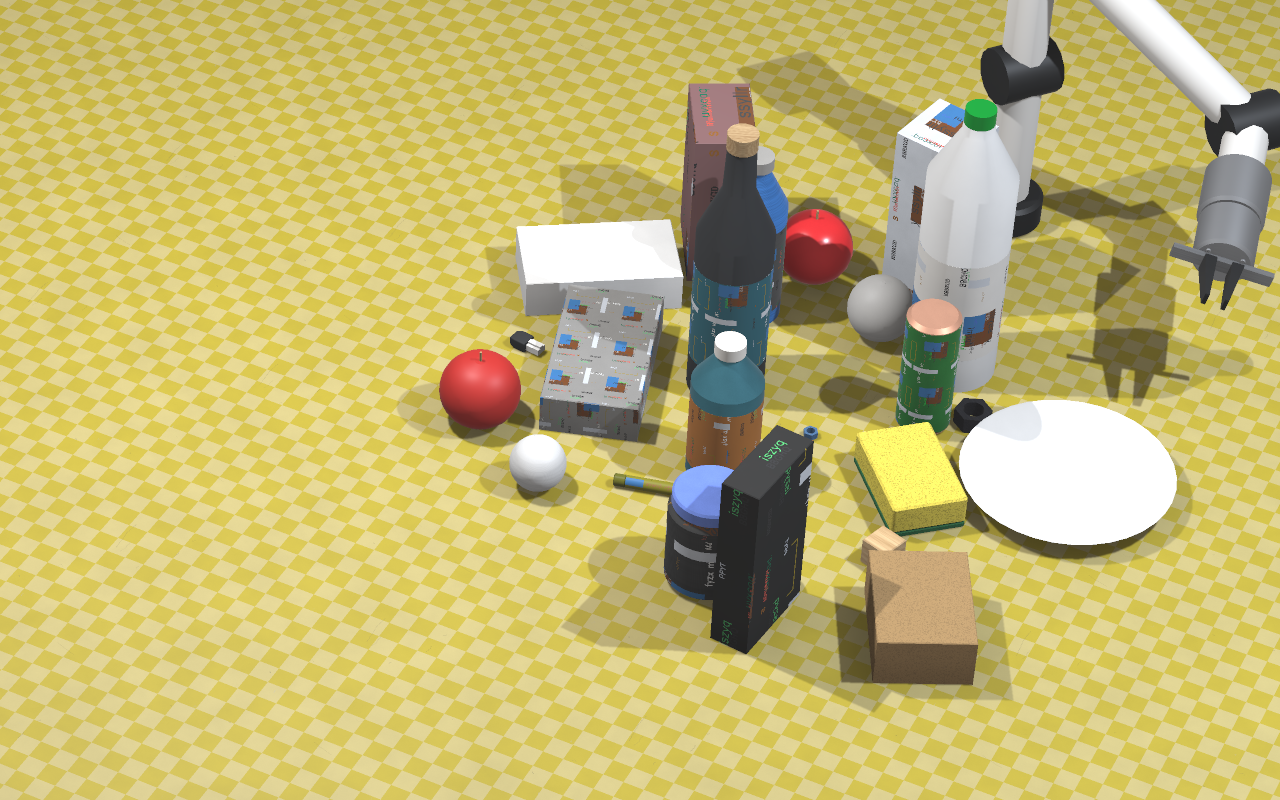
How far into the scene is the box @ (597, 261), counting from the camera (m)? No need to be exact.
3.8 meters

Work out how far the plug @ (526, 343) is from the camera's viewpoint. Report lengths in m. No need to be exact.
3.8 meters

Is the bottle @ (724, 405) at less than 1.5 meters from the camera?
Nope

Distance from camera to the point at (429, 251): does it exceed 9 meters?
Nope

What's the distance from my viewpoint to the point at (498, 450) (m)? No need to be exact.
3.7 meters

